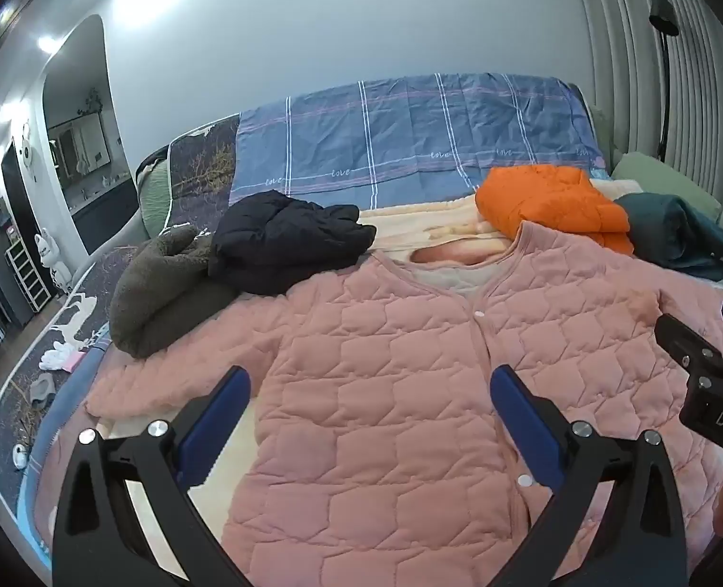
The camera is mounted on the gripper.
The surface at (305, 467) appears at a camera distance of 20 centimetres.
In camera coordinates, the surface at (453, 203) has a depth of 72 centimetres.
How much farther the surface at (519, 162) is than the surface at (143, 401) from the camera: 60 centimetres.
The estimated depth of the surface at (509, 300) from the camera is 31 centimetres.
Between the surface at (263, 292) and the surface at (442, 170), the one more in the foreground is the surface at (263, 292).
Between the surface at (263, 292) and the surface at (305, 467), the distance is 28 centimetres.
